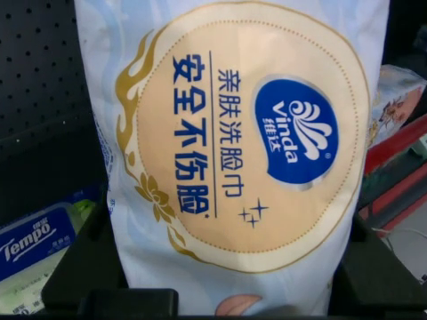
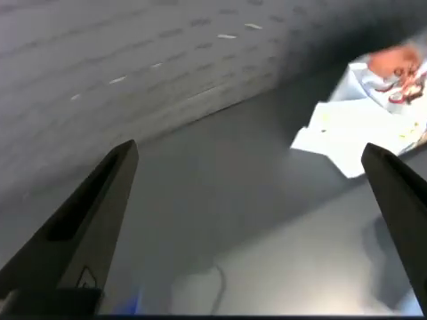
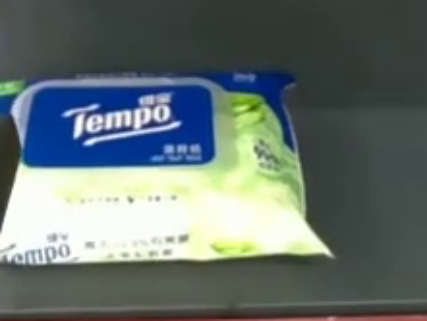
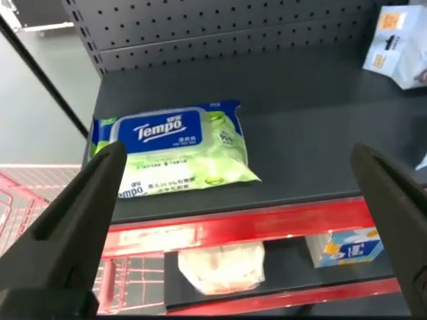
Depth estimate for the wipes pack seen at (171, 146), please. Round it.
about 32 centimeters
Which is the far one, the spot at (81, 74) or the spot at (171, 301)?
the spot at (81, 74)
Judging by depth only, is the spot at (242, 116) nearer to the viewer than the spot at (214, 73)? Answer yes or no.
yes
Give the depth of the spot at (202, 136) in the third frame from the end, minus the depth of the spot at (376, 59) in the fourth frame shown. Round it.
-8 centimeters
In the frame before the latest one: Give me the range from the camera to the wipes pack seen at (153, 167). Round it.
about 31 centimeters
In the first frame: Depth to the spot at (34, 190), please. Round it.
about 41 centimeters
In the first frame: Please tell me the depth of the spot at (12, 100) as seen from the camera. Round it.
about 39 centimeters
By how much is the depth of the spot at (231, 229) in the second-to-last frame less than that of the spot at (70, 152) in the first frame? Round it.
15 centimeters
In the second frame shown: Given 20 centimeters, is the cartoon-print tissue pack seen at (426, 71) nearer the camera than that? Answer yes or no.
no
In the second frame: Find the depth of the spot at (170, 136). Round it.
about 33 centimeters
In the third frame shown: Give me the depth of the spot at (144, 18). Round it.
about 46 centimeters
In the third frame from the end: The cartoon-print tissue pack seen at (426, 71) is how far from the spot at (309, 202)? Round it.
about 16 centimeters
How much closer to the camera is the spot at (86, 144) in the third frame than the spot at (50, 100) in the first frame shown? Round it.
10 centimeters
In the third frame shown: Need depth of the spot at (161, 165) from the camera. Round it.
about 31 centimeters
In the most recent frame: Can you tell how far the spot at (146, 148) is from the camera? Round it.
about 32 centimeters
